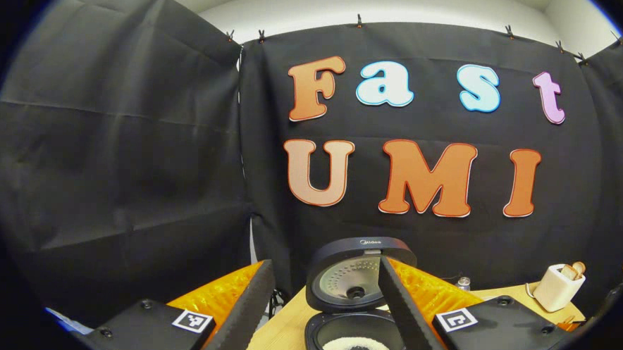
What's the range from the camera to point (440, 94), in centimeters? Tell me briefly. The distance from the camera to point (440, 94) is 72.7 cm.
Depth check: is point (299, 77) in front of point (454, 53) from the camera's point of view? Nope.
Less than 160 cm between the lens and point (435, 156)? Yep.
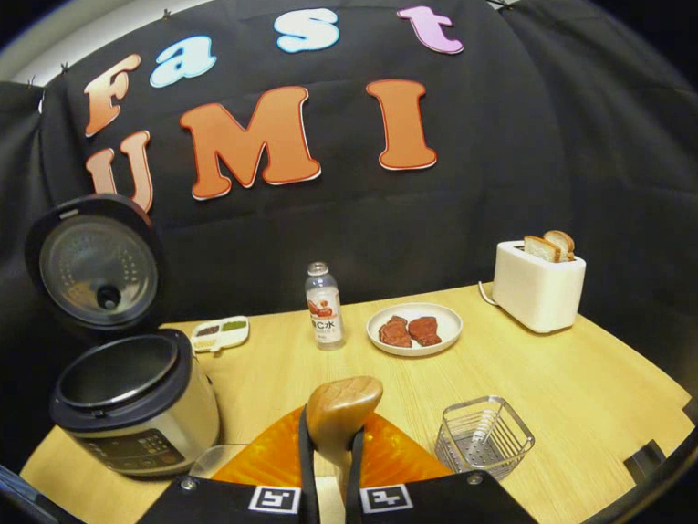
What's the range from the camera to point (390, 191), in centimeters? Tell me briefly. The distance from the camera to point (390, 191) is 75.0 cm.
Depth check: is point (540, 251) in front of point (275, 286) from the camera's point of view? Yep.
Less than 200 cm between the lens and point (162, 193)? Yep.
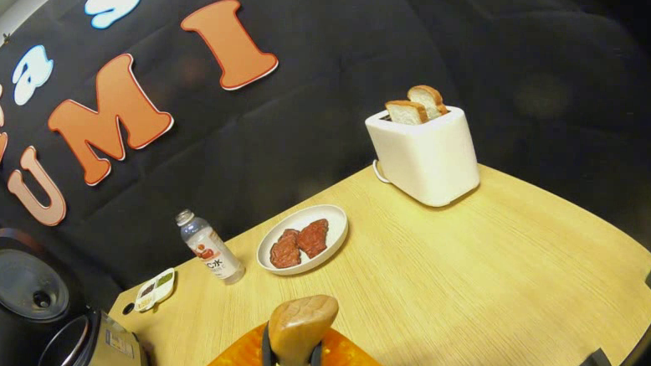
What's the range from the camera to point (75, 260), in centimeters? Tell me briefly. The distance from the camera to point (75, 260) is 63.6 cm.
Depth check: is point (473, 164) in front of point (224, 85) from the camera's point of view? Yep.
Less than 20 cm between the lens and point (81, 303)? Nope.
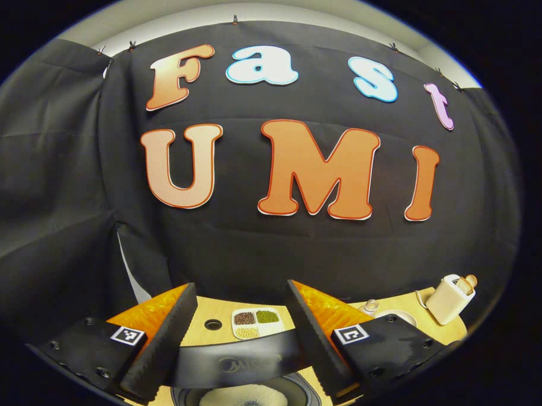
What's the range from the camera to point (195, 177), in centimeters? Tell me briefly. The distance from the camera to point (195, 177) is 56.2 cm.
Depth check: is point (167, 271) in front of point (381, 212) from the camera's point of view? Nope.
Less than 32 cm between the lens and point (255, 73)? Nope.
